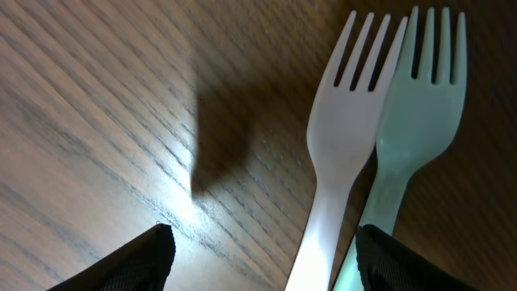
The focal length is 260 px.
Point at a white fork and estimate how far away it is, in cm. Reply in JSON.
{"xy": [347, 110], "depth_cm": 9.4}
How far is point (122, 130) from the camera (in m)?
0.105
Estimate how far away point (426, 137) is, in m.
0.090
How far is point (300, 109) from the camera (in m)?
0.099
